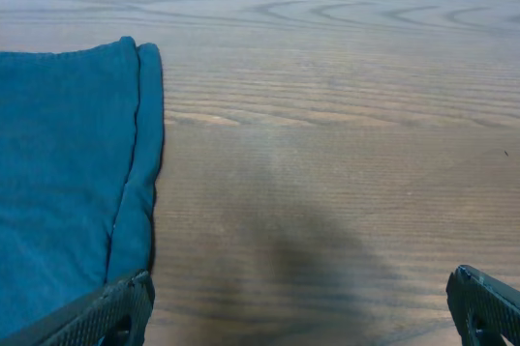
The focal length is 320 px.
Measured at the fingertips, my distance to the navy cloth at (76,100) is 32 centimeters.
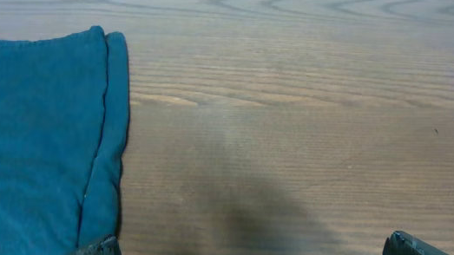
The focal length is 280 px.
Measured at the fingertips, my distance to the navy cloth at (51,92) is 30 centimeters.
